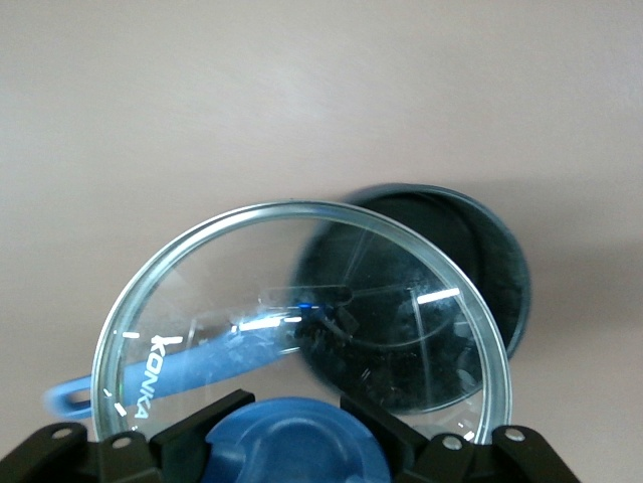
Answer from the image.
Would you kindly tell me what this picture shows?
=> It shows a gripper holding a clear lid with a blue knob in front of a dark, blue-handled pot on a light surface.
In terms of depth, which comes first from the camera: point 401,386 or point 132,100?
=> The nearer one is point 401,386.
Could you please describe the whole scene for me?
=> A black gripper at the bottom of the view is holding a round glass lid by its blue knob. Behind the lid, a dark pot with a long blue handle rests on a plain, light beige surface. The lid has a shiny metal rim and catches several bright reflections.
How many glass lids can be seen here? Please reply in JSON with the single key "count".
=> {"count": 1}
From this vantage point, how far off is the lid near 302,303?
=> About 184 mm.
